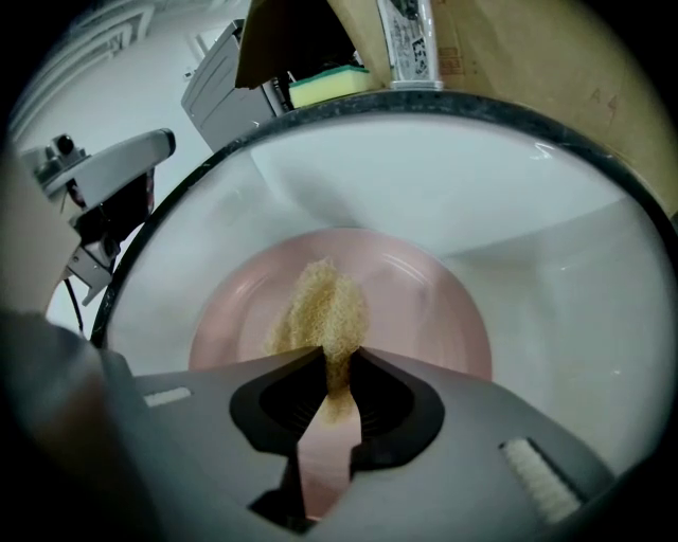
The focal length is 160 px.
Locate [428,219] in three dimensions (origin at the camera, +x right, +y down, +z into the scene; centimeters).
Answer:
(8.2, -4.5, 13.5)

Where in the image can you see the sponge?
[319,308]

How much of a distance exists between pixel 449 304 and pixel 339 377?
0.367ft

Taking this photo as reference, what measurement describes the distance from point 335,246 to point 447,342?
0.152 meters

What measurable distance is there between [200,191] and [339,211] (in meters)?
0.181

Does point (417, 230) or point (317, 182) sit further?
point (317, 182)

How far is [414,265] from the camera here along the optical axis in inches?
6.19

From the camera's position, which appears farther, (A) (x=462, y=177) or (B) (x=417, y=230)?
(B) (x=417, y=230)

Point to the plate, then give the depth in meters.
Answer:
(433, 313), 0.133 meters

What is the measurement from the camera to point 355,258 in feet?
0.591

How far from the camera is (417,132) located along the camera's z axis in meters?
0.086

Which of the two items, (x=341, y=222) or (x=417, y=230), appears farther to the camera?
(x=341, y=222)

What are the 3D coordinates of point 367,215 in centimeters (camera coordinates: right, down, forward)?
(2.9, -5.8, 17.0)

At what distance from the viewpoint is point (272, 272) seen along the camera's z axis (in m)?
0.178

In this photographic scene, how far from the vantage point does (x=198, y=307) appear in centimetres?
16.5

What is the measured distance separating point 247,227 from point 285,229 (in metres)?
0.055

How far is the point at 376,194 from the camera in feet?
0.476

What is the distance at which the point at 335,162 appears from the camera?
0.462 feet

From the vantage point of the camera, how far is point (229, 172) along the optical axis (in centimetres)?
17.1
